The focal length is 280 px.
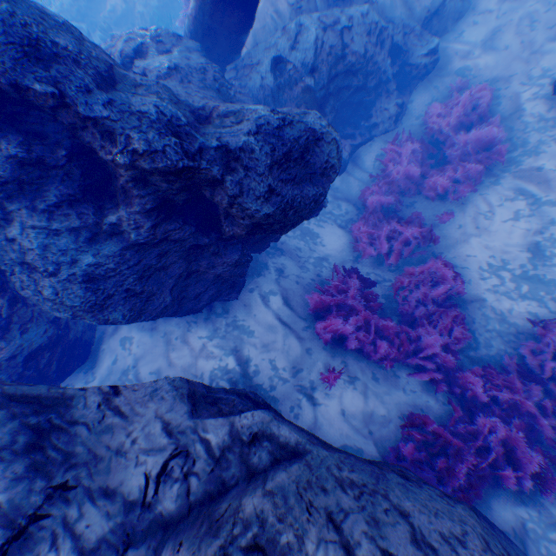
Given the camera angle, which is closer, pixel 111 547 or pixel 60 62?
pixel 111 547

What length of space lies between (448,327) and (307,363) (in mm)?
3152

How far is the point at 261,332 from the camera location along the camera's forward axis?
586cm

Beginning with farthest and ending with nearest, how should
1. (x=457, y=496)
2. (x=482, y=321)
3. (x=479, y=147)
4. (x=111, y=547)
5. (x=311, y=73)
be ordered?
(x=479, y=147)
(x=311, y=73)
(x=482, y=321)
(x=457, y=496)
(x=111, y=547)

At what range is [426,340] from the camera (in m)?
5.44

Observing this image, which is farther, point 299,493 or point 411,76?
point 411,76

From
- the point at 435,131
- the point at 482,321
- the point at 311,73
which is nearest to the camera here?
the point at 482,321

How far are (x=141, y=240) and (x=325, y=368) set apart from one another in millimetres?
3930

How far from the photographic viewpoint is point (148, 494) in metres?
2.70

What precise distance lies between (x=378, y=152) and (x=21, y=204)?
8.77 metres

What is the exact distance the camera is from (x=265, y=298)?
6.39m

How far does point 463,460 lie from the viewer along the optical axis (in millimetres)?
4145

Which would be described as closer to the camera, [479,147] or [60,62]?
[60,62]

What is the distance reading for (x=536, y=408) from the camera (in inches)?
200

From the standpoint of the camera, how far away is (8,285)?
193 inches

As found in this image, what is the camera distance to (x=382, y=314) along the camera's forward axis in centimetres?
629

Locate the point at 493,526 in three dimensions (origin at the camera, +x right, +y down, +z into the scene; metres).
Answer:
(2.96, 3.40, 3.81)

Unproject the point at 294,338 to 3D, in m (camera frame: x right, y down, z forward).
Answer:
(0.33, 1.24, 5.73)

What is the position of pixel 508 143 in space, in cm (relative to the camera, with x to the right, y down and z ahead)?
(607, -353, 732)

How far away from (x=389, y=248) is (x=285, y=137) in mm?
4340

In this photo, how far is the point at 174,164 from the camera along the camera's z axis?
11.5ft

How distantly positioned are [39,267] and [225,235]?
8.97 feet

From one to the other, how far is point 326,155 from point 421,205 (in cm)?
465
